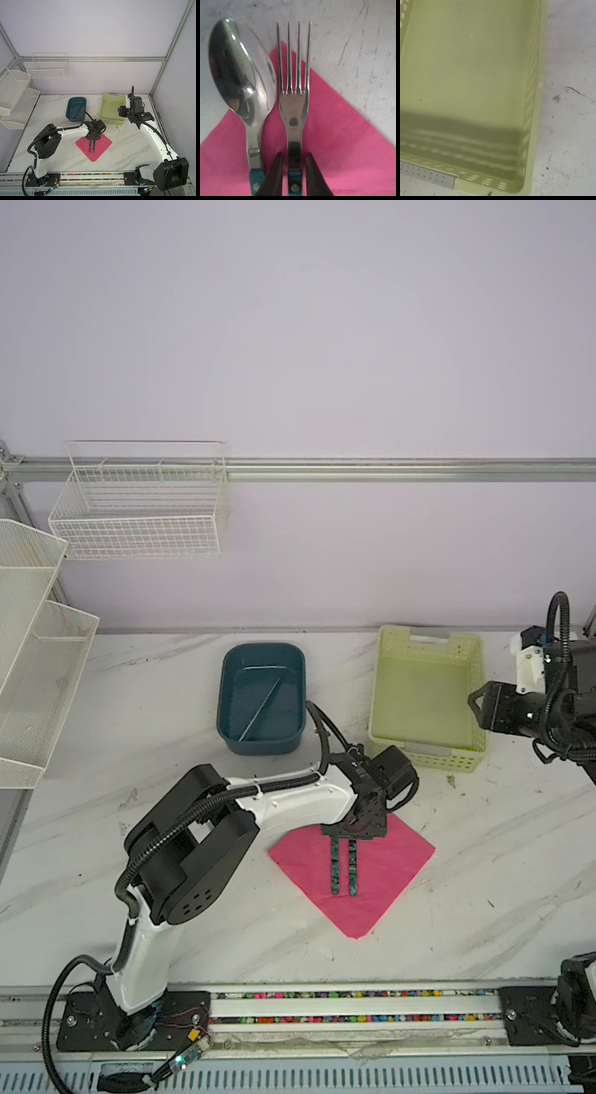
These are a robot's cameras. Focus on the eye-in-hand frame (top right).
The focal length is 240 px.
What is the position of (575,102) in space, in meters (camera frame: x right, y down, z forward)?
(0.084, 0.004, 0.334)

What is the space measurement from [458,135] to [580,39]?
19.3 centimetres

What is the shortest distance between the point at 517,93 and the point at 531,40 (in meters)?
0.071

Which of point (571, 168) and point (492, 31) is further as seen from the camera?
point (492, 31)

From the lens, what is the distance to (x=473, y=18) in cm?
36.7

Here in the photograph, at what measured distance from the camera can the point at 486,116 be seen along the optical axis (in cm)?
33.2

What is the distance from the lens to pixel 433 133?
329mm

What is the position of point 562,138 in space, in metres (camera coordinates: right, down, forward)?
(0.068, 0.042, 0.326)

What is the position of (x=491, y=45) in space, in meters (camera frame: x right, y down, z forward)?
(-0.012, -0.070, 0.355)

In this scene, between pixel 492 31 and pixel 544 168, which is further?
pixel 492 31

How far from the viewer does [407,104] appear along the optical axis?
1.113ft

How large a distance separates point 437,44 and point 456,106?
0.096 m

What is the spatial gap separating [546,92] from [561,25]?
0.089 m

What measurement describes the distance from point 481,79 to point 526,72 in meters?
0.058

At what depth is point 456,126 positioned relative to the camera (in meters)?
0.330

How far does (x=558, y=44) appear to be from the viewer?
353 millimetres

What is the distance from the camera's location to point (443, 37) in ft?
1.189

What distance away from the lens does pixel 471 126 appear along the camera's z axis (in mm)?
330

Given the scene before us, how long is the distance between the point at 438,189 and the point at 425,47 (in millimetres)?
190

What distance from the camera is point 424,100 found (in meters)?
0.340

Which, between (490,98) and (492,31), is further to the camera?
(492,31)
